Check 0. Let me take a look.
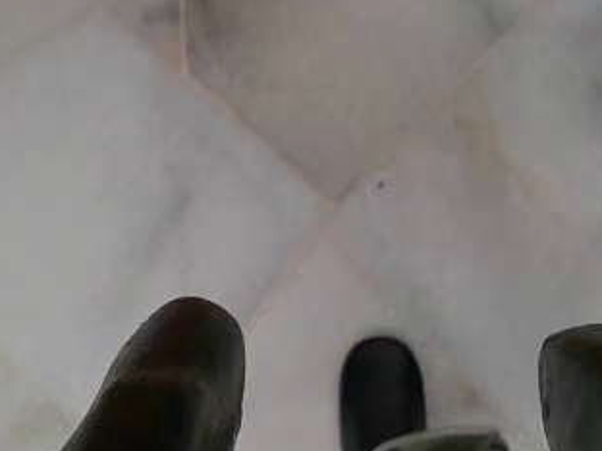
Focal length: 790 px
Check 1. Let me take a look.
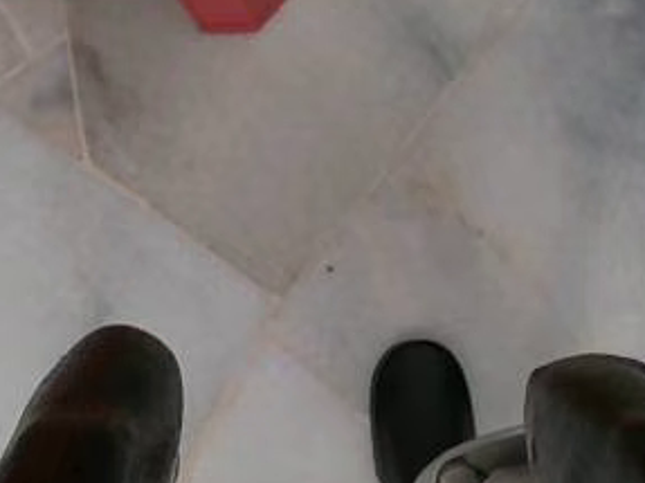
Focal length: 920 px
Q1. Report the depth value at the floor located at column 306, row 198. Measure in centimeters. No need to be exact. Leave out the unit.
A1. 64

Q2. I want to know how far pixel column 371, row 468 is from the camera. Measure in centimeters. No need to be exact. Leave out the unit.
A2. 63

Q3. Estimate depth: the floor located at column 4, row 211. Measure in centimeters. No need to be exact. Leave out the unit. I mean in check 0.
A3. 67

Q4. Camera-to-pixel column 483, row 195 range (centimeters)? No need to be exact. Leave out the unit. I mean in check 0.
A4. 64

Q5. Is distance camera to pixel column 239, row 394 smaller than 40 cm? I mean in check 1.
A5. No

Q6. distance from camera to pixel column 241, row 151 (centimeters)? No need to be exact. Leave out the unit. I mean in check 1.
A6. 64

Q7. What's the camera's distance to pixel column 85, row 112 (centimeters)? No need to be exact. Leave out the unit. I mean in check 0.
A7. 67

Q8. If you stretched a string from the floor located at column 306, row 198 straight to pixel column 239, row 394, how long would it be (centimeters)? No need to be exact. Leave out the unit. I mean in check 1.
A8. 14

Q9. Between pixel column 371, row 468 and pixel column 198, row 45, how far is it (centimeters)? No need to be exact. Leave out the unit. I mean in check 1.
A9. 32

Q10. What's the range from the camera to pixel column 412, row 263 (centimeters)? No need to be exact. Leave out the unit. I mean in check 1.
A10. 64

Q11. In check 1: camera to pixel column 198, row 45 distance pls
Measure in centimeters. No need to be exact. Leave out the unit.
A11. 65

